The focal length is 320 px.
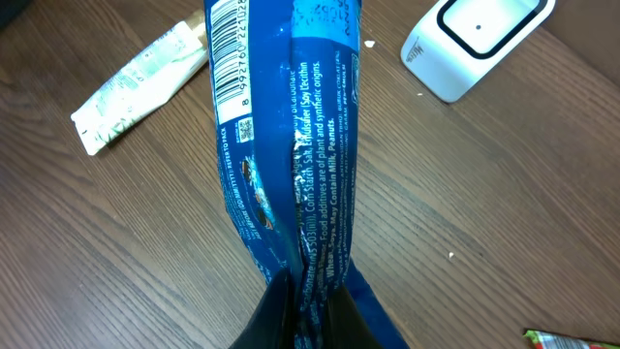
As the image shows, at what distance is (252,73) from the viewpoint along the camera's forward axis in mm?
82

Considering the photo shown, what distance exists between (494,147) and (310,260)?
1.187 feet

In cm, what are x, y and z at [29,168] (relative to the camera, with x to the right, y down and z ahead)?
(-34.7, -0.6, 38.9)

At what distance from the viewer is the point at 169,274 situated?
357 millimetres

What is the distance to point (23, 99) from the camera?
40.6 centimetres

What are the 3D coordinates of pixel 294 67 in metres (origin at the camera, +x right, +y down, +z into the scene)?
(-0.003, -0.026, 0.076)

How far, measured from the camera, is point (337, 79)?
0.080 m

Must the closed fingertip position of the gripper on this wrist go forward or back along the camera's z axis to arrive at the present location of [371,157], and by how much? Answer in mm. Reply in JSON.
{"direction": "forward", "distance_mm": 273}

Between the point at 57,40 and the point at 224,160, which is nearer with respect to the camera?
the point at 224,160

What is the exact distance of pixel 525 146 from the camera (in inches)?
14.21

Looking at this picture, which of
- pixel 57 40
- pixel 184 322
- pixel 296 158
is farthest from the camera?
pixel 57 40

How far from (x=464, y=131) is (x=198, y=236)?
13.16 inches

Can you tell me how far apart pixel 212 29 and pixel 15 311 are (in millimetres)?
453

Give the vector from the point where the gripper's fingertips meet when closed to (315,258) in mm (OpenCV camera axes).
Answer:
(2, -14, -17)

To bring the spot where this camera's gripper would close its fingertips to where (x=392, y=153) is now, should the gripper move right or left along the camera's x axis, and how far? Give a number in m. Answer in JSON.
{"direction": "right", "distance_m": 0.100}

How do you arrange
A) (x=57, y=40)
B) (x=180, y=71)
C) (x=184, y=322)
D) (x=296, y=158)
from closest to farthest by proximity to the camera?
(x=296, y=158) < (x=184, y=322) < (x=180, y=71) < (x=57, y=40)

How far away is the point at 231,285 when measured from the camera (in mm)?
351

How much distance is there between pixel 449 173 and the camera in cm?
36.0

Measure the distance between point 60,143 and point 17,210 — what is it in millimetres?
94

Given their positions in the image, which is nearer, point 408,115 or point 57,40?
point 408,115

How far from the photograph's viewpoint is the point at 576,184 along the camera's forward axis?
0.350 m

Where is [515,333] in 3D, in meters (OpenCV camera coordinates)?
(0.220, 0.168, 0.328)

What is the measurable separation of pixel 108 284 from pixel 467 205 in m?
0.420

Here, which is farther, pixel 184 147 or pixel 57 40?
pixel 57 40

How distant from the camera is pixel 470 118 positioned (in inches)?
14.57

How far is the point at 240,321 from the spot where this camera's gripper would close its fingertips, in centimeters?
29.0

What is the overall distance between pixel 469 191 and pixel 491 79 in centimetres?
14.2
